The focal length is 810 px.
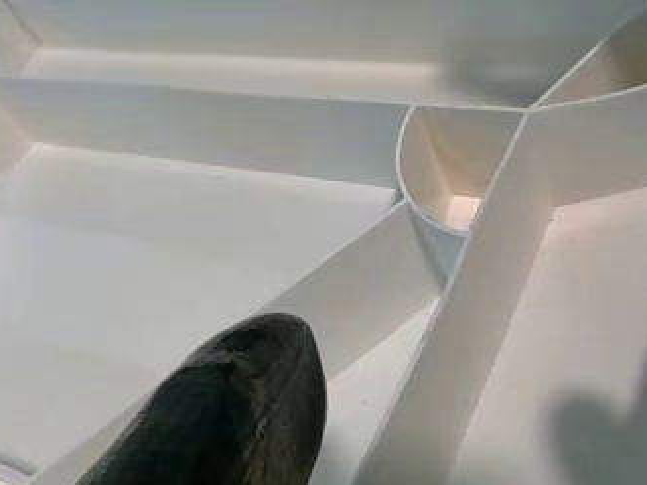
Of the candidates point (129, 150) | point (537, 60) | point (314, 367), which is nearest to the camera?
point (314, 367)

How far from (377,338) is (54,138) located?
0.152m

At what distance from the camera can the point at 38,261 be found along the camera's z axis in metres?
0.260

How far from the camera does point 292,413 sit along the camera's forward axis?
0.283 ft

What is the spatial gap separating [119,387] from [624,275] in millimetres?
131

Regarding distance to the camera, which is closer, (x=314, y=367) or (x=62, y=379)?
(x=314, y=367)

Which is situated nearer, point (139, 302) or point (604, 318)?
point (604, 318)

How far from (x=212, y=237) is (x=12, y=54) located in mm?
148

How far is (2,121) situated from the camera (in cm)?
29.0

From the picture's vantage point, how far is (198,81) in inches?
11.36

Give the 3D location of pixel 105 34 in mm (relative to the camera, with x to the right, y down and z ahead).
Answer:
(-80, -77, 309)

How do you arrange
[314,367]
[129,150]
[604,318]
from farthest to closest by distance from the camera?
[129,150] > [604,318] > [314,367]

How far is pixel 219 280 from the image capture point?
225 mm

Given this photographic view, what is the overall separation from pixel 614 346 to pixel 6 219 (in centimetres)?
20.2

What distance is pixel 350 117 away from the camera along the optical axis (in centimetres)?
21.4

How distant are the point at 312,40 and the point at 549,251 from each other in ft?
0.373

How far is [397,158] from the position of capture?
0.639ft

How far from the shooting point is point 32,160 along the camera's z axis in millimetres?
291

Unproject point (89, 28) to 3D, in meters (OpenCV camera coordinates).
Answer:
(-0.087, -0.080, 0.312)

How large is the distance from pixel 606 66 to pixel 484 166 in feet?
0.126

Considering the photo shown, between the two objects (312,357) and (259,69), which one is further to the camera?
(259,69)

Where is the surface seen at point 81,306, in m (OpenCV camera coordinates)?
(-0.069, 0.019, 0.241)

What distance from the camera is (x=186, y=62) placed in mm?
295
